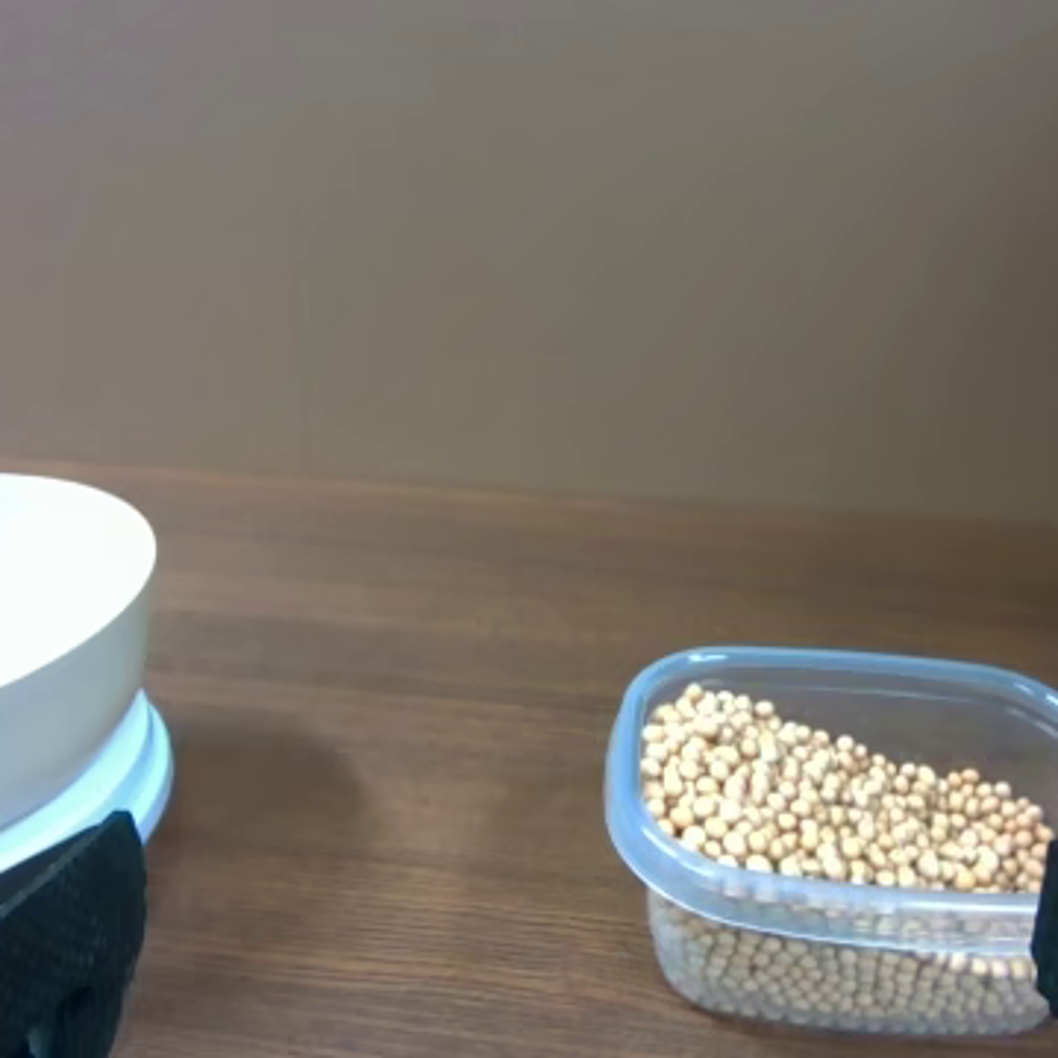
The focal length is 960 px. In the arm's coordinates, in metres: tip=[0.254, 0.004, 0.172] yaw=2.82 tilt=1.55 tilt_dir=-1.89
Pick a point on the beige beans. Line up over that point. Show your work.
Beige beans: pixel (836, 794)
Where the gripper would land: below the image
Offset right in the image ≈ 0.079 m
Offset up in the image ≈ 0.170 m
Image right, in the arm's axes = (cos(yaw), sin(yaw)) = (cos(2.82), sin(2.82)) = (-0.949, 0.316)
Image up, in the arm's axes = (-sin(yaw), cos(yaw)) = (-0.316, -0.949)
Move = offset right · image right + offset up · image up = 0.079 · (-0.949, 0.316) + 0.170 · (-0.316, -0.949) = (-0.129, -0.136) m
Target = tip + move = (0.254, 0.004) + (-0.129, -0.136) = (0.125, -0.132) m
Length of the move = √((-0.129)² + (-0.136)²) = 0.187 m
Already lined up (within 0.02 m)? 0.187 ≥ 0.02, so no
